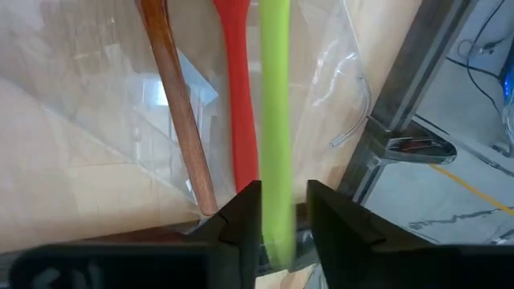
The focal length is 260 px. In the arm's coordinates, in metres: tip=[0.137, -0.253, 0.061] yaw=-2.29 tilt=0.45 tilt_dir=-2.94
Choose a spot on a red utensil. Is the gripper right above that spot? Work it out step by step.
Red utensil: at (237, 95)
Spot straight below the gripper: (241, 124)
Offset right in the picture ≈ -0.002 m
Offset up in the picture ≈ 0.019 m
Picture right, in the arm's axes = (cos(yaw), sin(yaw)) = (cos(-2.29), sin(-2.29)) = (-0.659, -0.752)
Picture up, in the arm's axes = (-sin(yaw), cos(yaw)) = (0.752, -0.659)
Move = offset right × picture right + offset up × picture up = -0.002 × (-0.659, -0.752) + 0.019 × (0.752, -0.659) = (0.016, -0.011) m
Target = tip + move = (0.137, -0.253) + (0.016, -0.011) = (0.153, -0.264) m
Length of the move = √(0.016² + (-0.011)²) = 0.019 m
Lined up (within 0.02 m)? 0.019 < 0.02, so yes
